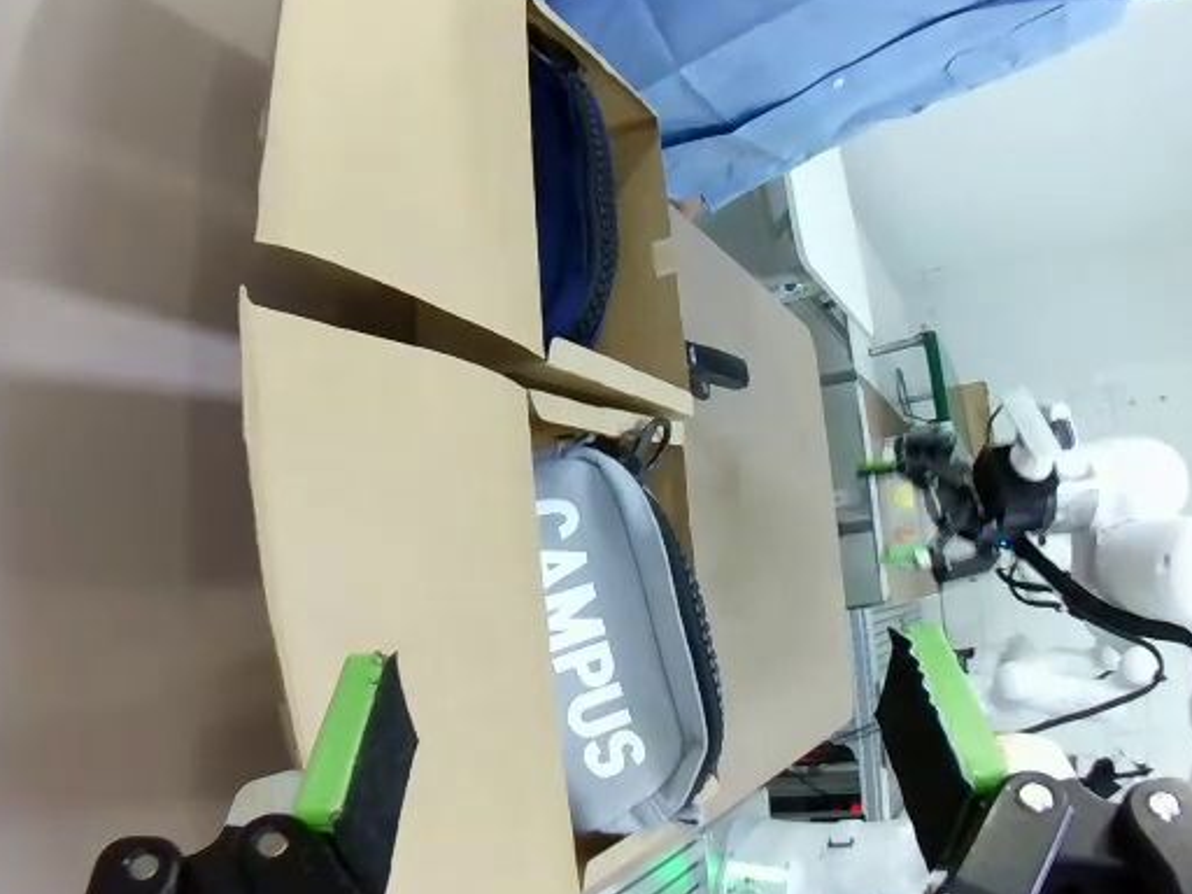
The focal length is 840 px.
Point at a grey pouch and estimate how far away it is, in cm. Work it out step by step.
Pixel: (618, 643)
Opposite edges: (607, 448), (656, 826)
Span in pixels = √((656 - 607)² + (826 - 448)²) = 381 px
Actual span ≈ 18.9 cm
Distance = focal length · actual span / span in pixels = 840 · 18.9 / 381 = 41.7 cm
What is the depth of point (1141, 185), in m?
2.527
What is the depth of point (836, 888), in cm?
94.3
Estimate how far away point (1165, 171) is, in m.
2.420
